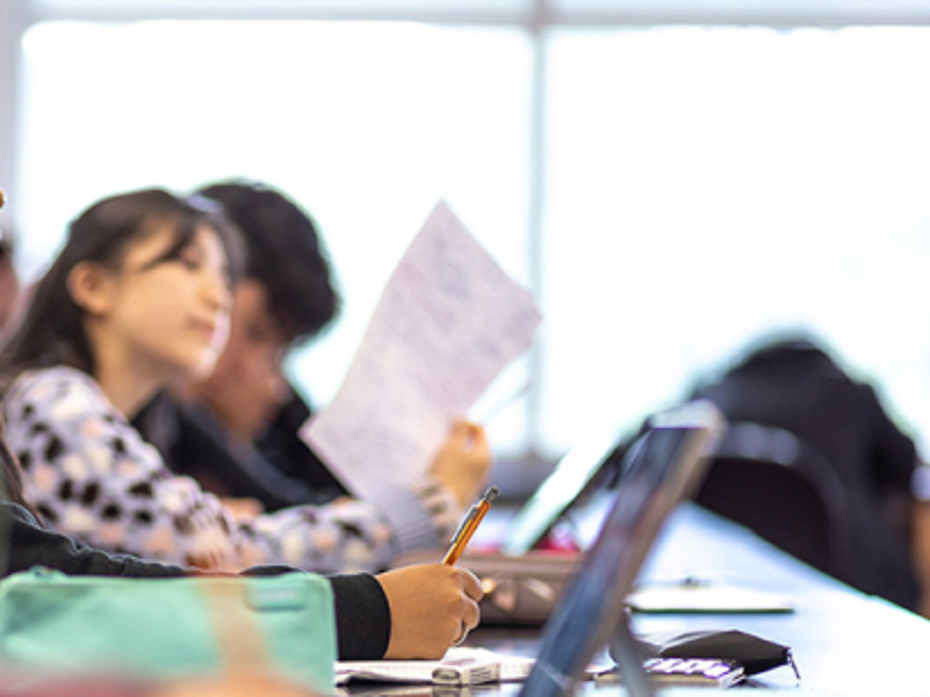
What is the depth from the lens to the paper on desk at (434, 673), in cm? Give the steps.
Edges: (334, 666), (532, 666)
True size parallel to the image plane ≈ 12.6 cm
Size in pixels = 532 − 334 = 198 px
Focal length ≈ 3820 px
Depth = focal length × true size / size in pixels = 3820 × 12.6 / 198 = 243.1 cm
